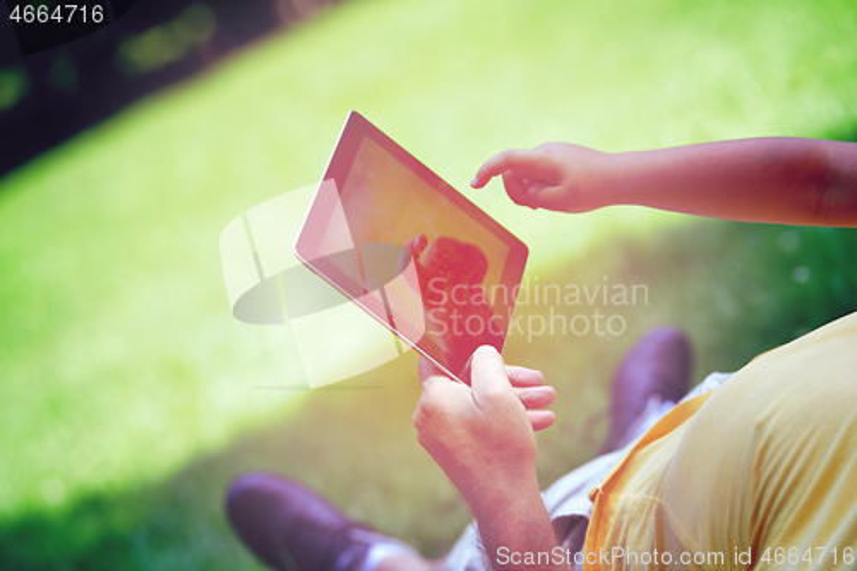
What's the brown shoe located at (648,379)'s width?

Roughly 8.7 centimetres.

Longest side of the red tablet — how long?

Roughly 22.7 centimetres.

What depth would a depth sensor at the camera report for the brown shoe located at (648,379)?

Roughly 77.6 centimetres.

